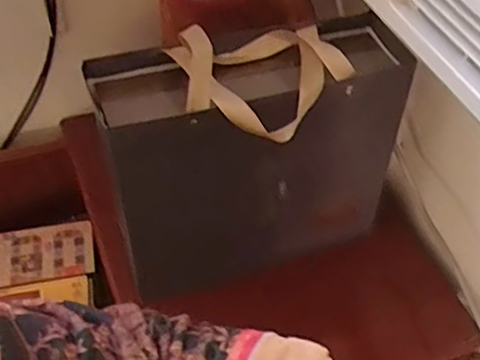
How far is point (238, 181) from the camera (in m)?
0.716
